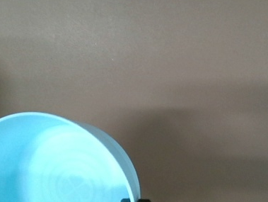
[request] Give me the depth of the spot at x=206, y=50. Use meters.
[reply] 0.272 m
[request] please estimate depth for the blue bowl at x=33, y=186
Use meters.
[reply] 0.198 m
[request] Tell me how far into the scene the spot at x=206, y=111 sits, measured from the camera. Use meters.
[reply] 0.278 m
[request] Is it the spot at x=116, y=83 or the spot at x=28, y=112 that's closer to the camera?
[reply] The spot at x=28, y=112
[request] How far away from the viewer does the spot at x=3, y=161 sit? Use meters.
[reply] 0.187 m
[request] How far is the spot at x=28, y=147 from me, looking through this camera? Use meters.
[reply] 0.194 m
